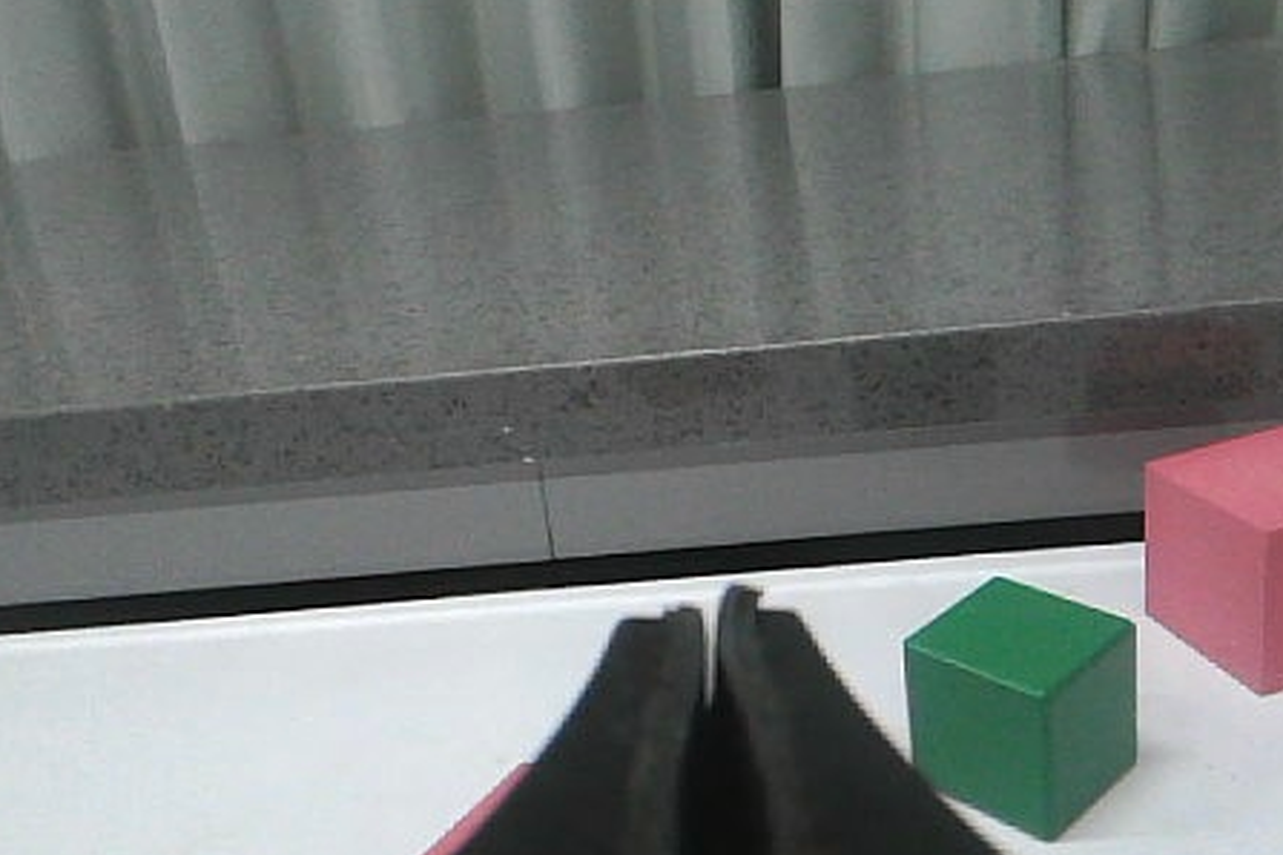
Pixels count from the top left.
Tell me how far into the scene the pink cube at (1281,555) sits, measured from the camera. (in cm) 43.1 centimetres from the camera.
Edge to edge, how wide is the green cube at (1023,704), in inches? 2.5 inches, roughly.
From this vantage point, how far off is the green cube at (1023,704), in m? About 0.383 metres.
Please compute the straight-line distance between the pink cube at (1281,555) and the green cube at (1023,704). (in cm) It's about 10.7 centimetres.
